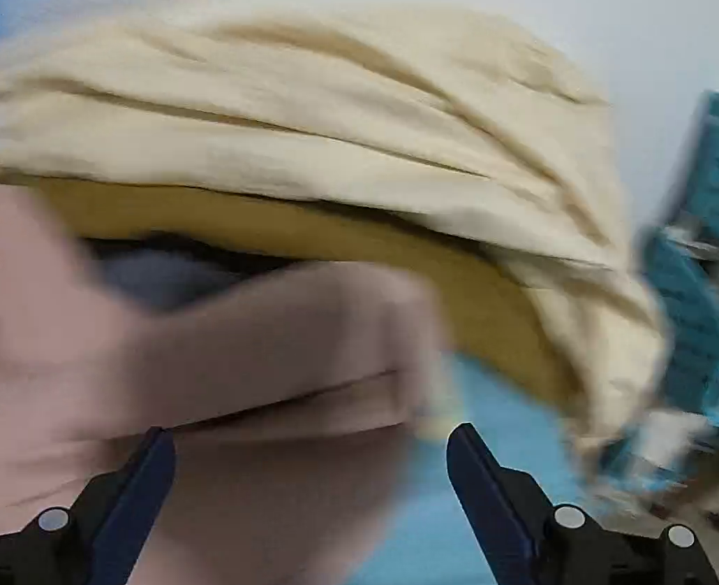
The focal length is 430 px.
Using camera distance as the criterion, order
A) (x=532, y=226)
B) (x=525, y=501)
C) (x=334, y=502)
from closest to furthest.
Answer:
(x=525, y=501), (x=334, y=502), (x=532, y=226)

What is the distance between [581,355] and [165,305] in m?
0.313

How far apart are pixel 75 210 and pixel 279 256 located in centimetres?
16.5

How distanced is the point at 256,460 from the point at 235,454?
0.012 m

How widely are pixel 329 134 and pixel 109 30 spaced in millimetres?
185

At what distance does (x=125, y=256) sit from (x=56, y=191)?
0.267 ft

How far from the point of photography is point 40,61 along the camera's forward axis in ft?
0.719

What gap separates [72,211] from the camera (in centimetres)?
26.8

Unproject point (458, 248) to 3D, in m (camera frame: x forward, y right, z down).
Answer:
(0.300, 0.070, -0.032)

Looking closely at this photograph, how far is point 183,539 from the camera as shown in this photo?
0.172 metres

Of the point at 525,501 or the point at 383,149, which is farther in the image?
the point at 383,149

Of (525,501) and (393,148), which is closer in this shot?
(525,501)

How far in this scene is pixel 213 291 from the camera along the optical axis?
0.292 m

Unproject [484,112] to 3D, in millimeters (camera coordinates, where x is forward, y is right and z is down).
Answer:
(254, 83, -117)

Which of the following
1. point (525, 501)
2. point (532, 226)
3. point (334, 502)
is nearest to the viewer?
point (525, 501)

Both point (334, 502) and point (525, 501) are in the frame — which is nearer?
point (525, 501)

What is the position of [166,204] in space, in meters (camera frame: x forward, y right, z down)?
(0.258, -0.125, -0.060)

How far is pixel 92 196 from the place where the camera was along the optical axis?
26.8cm

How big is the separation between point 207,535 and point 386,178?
0.718 feet

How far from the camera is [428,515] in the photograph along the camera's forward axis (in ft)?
0.660

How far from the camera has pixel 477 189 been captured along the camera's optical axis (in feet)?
0.872

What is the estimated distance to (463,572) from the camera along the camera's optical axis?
0.183 metres

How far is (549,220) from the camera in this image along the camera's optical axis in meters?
0.282
